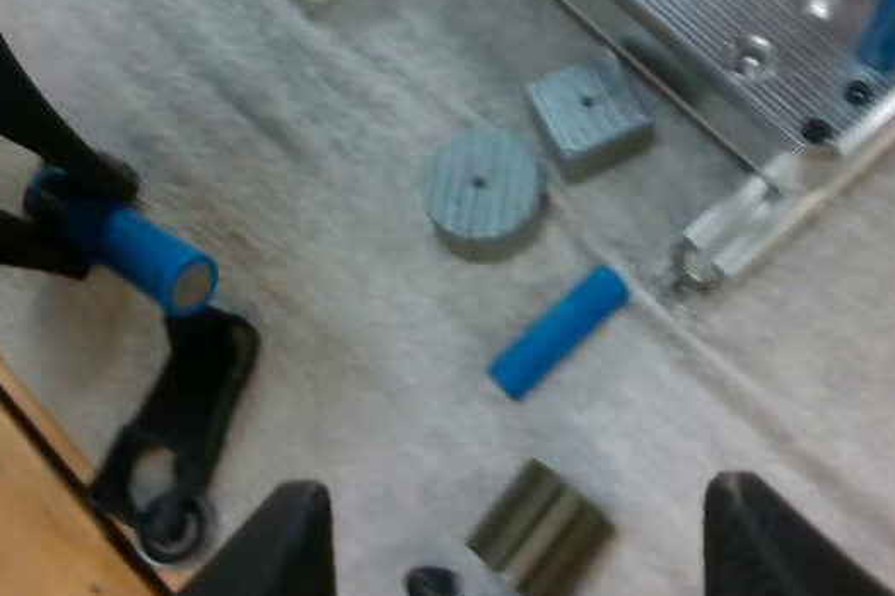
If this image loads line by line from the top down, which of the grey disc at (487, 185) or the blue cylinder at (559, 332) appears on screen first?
the grey disc
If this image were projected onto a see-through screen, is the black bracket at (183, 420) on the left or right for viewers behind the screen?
right
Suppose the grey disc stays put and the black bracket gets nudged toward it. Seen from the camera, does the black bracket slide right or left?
right
